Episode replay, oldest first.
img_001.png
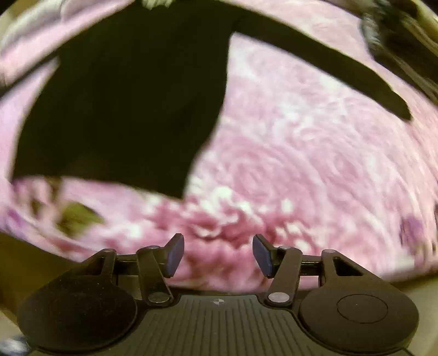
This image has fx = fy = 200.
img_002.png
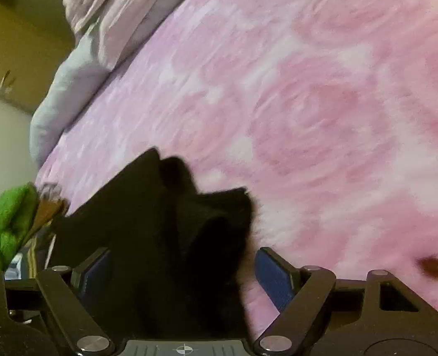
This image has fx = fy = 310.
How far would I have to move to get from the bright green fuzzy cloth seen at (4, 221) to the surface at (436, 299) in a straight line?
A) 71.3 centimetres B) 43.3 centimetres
A
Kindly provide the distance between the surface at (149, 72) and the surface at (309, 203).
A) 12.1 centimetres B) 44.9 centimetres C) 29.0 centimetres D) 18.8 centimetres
B
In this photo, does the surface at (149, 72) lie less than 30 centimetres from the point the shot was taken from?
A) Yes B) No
B
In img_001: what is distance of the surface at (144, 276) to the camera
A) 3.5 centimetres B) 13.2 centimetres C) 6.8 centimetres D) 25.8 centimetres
C
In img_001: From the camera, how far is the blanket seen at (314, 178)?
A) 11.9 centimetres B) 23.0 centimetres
B
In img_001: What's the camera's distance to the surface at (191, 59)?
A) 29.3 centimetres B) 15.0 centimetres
A
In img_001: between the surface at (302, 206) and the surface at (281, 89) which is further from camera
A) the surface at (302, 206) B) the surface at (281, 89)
B
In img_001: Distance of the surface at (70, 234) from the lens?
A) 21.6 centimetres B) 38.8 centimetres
A
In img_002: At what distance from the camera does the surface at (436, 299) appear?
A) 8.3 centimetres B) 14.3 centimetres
A
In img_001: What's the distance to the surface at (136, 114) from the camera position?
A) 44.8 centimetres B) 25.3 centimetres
B
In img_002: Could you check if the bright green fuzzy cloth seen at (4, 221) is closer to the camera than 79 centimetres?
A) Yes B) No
A
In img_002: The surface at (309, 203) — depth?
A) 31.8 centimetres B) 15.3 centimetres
B
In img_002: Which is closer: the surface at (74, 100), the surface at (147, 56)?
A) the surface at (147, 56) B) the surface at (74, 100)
A
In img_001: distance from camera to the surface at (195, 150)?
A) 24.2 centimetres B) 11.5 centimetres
A
